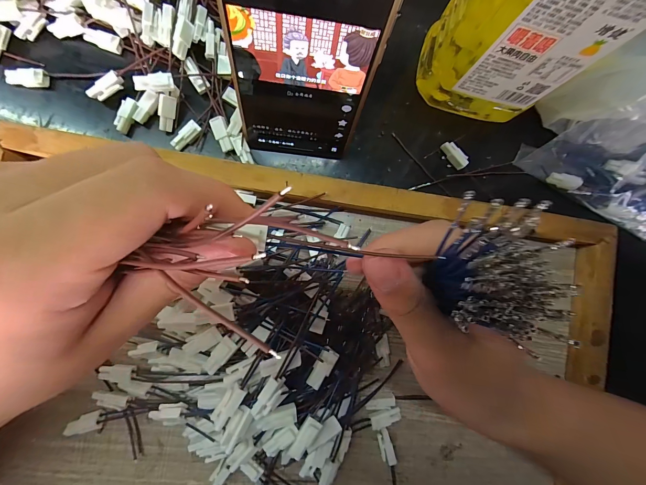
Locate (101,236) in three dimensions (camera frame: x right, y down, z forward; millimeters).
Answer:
(-58, -1, 78)

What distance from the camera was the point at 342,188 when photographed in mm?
223

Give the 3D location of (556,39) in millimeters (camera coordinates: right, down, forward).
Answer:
(130, -113, 165)

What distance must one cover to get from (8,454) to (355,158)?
0.34 meters

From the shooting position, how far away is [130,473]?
0.22 meters

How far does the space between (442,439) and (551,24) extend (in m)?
0.29

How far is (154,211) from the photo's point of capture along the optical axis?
85 millimetres

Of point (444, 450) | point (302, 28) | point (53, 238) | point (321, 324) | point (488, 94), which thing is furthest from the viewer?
point (444, 450)

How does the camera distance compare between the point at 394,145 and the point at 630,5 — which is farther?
the point at 394,145

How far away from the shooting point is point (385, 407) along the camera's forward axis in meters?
0.23

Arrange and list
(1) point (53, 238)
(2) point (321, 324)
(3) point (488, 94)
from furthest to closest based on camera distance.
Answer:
(3) point (488, 94), (2) point (321, 324), (1) point (53, 238)

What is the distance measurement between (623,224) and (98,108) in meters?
0.46

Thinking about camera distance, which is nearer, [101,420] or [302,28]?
[302,28]

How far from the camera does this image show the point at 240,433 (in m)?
0.17

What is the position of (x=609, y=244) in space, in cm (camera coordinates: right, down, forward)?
(24.5, 0.2, 25.3)

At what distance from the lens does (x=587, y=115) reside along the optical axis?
22.9 cm

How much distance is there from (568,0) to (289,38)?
5.40 inches

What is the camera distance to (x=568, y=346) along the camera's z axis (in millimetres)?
258

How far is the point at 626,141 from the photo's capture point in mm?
242

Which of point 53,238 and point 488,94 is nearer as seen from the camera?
point 53,238

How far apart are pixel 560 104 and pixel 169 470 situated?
42.0cm

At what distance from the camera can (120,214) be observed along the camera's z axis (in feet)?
0.26

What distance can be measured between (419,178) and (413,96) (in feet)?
0.23
